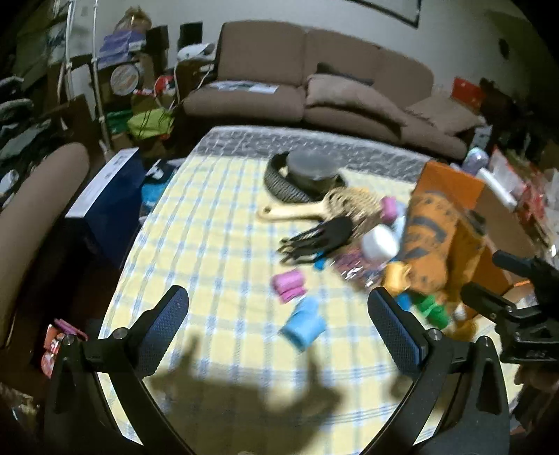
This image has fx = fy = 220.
**Question:** Work out how far the pink foam roller seen at (289,286) is from the camera's viewpoint. Round it.
**Answer:** 0.22 metres

**Question:** which one closer to camera, the yellow checked worktop seen at (217,245) or the light blue foam roller seen at (303,324)?
**Answer:** the light blue foam roller

**Question:** How far from the yellow checked worktop seen at (217,245) is the light blue foam roller seen at (303,324)? Round it.
**Answer:** 0.14 metres

**Question:** In terms of distance from the camera, does the surface at (261,409) exceed the surface at (180,176)? True or false?
**Answer:** false

**Question:** If you stretched a string from the surface at (238,400) straight to the pink foam roller seen at (289,286), how long would it be? Round it.
**Answer:** 0.13 metres

**Question:** Compute the norm of the vector from the surface at (180,176) to the surface at (291,259). Round it.
**Answer:** 0.25 metres

**Question:** Estimate the distance from the camera to the surface at (225,103). Round it.
**Answer:** 0.85 metres

